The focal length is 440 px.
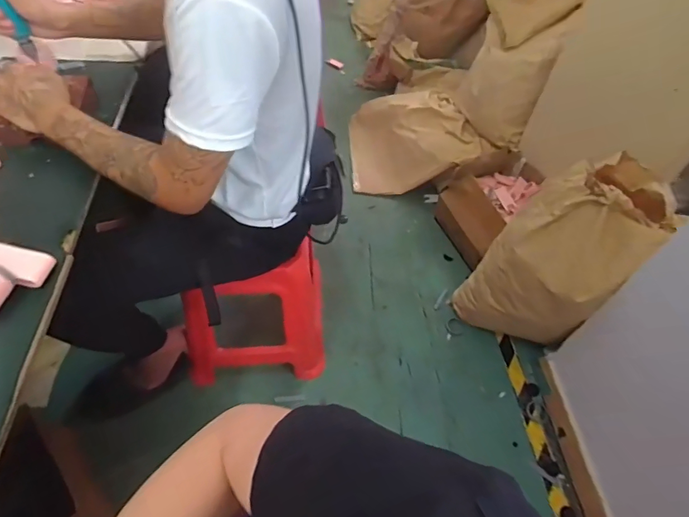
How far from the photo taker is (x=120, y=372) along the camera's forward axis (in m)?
1.22

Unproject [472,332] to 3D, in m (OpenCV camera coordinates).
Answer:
(0.381, 0.218, 1.324)

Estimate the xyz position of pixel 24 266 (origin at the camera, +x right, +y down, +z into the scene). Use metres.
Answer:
(-0.402, 0.009, 0.557)

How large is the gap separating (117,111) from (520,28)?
127.4cm

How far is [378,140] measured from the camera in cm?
175.0

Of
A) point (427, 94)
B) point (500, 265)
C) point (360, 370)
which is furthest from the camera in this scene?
point (427, 94)

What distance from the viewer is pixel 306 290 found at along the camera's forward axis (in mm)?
1049

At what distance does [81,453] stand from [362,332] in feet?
2.55

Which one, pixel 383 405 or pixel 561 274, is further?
pixel 383 405

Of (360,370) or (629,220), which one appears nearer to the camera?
(629,220)

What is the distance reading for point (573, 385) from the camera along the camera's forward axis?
3.700 ft

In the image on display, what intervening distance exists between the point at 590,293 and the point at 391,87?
4.439ft

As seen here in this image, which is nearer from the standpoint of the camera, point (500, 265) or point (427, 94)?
point (500, 265)

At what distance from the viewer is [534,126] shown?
1400mm

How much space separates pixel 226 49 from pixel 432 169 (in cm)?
125.4

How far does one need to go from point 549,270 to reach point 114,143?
0.91 metres

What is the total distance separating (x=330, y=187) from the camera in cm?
84.2

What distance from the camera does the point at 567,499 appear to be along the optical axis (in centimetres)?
105.4

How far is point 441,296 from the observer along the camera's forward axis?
140.1 centimetres

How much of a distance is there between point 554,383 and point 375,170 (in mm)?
1027

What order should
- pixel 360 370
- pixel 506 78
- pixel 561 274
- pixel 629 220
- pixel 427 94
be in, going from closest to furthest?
pixel 629 220, pixel 561 274, pixel 360 370, pixel 506 78, pixel 427 94

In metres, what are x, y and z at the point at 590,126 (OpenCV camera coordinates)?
(0.646, -0.348, 1.142)

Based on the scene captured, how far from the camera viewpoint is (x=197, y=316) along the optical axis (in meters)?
1.04
